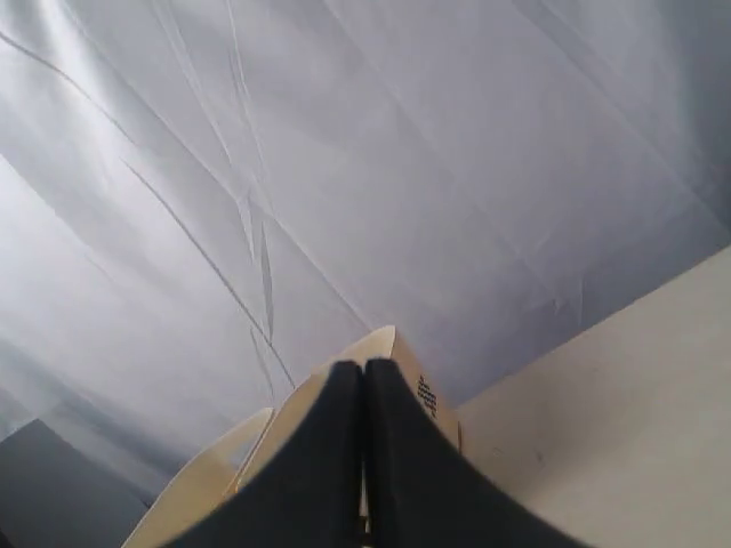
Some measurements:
How far away from the viewer does the point at (457, 104) sit? 73.5 centimetres
how far between the point at (54, 96) and the point at (457, 104) 57.8 centimetres
What distance separates the point at (114, 309) from the point at (270, 490)? 93.6 centimetres
How far away does the point at (611, 526) sit from the point where this was shot? 40.6 centimetres
What's the z-distance of the point at (31, 119) from the camera? 84.1 centimetres
Which of these two is further from the camera: the point at (54, 96), the point at (270, 490)? The point at (54, 96)
The point at (611, 526) to the point at (31, 119), how far? 88.8 centimetres
i need the depth for the point at (114, 309) 91.9 centimetres
